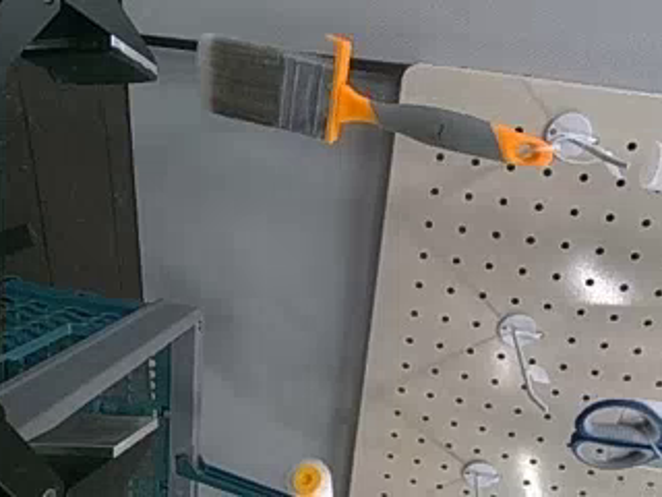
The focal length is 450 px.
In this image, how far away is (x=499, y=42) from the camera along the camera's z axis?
35.3 centimetres

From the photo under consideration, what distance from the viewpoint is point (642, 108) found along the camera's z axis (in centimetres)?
31.7

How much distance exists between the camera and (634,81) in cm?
33.6

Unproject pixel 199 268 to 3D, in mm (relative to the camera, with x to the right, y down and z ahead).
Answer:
(-137, 21, 492)

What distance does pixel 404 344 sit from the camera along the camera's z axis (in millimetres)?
427

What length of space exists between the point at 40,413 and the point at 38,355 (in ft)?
0.27

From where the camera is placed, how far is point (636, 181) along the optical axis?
33.0 cm

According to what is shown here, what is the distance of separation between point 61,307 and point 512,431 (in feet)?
1.32

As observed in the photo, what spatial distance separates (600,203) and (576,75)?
10.6 cm

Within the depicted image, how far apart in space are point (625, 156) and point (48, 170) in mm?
459

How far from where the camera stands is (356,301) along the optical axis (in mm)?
457

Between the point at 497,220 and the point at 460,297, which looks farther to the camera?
the point at 460,297

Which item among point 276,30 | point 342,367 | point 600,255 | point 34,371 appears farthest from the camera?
point 342,367

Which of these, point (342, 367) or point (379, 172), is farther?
point (342, 367)

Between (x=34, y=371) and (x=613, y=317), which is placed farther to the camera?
(x=613, y=317)

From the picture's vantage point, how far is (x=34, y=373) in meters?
0.22

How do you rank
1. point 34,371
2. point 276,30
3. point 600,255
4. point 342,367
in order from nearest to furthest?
point 34,371 < point 600,255 < point 276,30 < point 342,367

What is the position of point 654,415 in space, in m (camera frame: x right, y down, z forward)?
(0.233, 0.121, 0.298)

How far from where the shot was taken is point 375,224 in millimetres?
426

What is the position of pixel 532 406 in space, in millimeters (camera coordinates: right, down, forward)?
(196, 155, 416)

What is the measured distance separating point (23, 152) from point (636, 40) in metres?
0.48

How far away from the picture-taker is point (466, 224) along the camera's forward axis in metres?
0.38

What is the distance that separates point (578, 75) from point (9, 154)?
438mm
